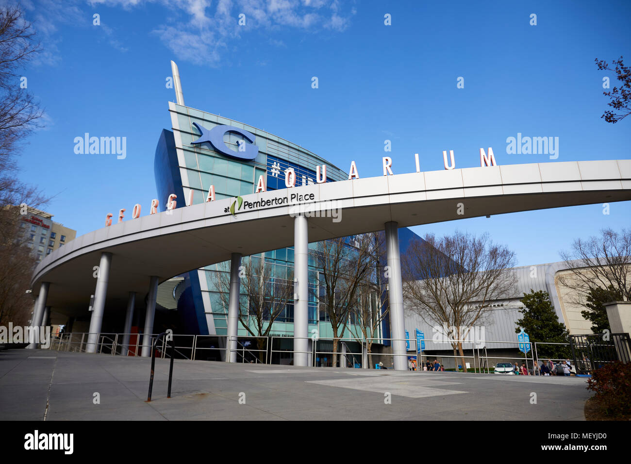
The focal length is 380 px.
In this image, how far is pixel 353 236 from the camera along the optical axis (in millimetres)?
28625

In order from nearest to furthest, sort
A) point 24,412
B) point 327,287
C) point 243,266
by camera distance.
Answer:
point 24,412, point 327,287, point 243,266

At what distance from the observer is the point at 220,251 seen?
24.2 m

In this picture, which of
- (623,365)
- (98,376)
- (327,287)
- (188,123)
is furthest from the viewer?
(188,123)

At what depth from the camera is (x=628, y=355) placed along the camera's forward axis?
9227 millimetres

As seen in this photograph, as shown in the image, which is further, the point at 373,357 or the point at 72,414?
the point at 373,357

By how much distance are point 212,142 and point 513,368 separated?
1364 inches

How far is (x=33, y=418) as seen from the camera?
431 cm

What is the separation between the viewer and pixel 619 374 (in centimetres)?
534

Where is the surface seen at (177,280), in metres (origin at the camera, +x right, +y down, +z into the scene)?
(-14.59, 5.12, 40.47)

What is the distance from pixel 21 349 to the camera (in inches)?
1022

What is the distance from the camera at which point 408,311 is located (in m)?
39.1

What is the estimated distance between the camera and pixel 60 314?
59.5 m

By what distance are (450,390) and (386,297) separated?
28.0m

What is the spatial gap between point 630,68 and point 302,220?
12.9m

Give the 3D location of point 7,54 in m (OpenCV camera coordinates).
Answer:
(-9.26, -5.35, 11.48)

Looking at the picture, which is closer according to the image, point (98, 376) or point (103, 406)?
point (103, 406)

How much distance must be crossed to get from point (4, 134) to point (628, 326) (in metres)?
18.9

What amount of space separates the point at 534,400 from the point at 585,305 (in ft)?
98.1

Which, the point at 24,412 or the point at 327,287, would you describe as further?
the point at 327,287

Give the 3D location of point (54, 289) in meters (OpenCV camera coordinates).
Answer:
(-24.62, 5.38, 36.03)

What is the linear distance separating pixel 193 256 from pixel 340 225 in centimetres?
1129

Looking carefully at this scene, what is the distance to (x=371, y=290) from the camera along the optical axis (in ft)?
103
